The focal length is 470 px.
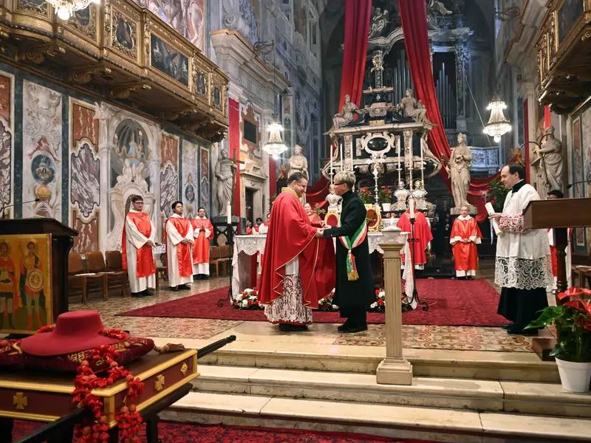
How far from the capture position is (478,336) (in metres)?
4.64

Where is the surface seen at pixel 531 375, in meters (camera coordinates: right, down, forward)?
(1.82, 1.19, 3.61)

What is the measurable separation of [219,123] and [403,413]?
33.7 feet

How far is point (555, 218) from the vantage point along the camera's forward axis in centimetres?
360

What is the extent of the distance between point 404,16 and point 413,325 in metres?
14.3

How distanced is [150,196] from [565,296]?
9.17 metres

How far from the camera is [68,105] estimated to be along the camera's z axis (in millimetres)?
8541

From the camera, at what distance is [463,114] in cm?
2143

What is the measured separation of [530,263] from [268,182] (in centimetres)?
1363

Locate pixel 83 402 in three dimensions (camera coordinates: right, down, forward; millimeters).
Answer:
(-772, 660, 1754)

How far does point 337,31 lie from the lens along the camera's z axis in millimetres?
25401

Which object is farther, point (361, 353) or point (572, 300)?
point (361, 353)

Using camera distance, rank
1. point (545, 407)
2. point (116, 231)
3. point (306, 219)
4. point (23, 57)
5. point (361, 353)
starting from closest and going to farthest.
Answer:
point (545, 407), point (361, 353), point (306, 219), point (23, 57), point (116, 231)

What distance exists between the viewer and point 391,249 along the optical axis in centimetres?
374

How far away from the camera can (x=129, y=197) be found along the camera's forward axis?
10136 mm

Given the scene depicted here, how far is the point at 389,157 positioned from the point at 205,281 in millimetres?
8343

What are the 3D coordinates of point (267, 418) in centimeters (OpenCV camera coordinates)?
(-20, 144, 347)

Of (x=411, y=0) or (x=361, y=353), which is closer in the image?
(x=361, y=353)

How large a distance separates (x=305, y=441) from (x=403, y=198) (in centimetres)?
1041

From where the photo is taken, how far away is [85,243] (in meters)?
8.83

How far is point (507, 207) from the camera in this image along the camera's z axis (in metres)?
4.64

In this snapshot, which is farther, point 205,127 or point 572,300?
point 205,127

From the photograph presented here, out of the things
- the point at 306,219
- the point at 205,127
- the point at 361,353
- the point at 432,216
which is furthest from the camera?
the point at 432,216
